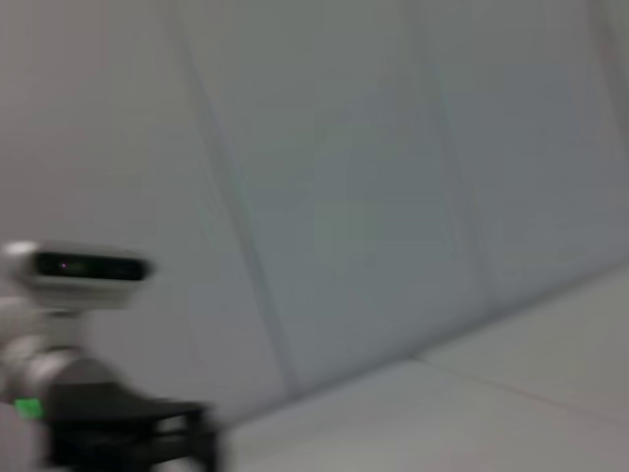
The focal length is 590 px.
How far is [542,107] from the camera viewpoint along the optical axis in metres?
1.059

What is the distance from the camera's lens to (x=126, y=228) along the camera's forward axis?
2.667 ft

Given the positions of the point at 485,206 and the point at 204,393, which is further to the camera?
the point at 485,206

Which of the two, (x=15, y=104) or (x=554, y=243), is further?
(x=554, y=243)

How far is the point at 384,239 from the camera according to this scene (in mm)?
953

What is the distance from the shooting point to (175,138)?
83.4cm

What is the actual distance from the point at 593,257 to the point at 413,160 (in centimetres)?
41.5

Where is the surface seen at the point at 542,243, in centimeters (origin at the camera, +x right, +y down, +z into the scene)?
(39.5, 0.9, 106.9)

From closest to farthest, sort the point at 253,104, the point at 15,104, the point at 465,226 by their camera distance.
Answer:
the point at 15,104 → the point at 253,104 → the point at 465,226

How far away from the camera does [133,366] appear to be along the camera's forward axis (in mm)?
817

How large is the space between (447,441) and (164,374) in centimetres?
39.7

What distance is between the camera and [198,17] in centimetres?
83.9

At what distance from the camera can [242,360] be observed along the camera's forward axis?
871mm

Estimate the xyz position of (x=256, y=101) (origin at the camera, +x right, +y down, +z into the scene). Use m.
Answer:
(-0.094, -0.200, 0.873)

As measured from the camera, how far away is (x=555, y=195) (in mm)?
1076

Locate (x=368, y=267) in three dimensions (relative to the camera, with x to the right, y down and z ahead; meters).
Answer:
(0.076, 0.047, 0.943)

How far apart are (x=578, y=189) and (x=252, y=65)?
2.078ft

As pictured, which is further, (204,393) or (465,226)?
(465,226)

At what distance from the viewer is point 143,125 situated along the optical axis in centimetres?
81.8

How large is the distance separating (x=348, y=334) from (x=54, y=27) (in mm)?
594

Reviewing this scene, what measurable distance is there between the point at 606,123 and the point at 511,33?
0.855 feet

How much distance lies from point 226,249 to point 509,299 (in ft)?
1.670

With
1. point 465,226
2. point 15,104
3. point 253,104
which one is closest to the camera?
point 15,104
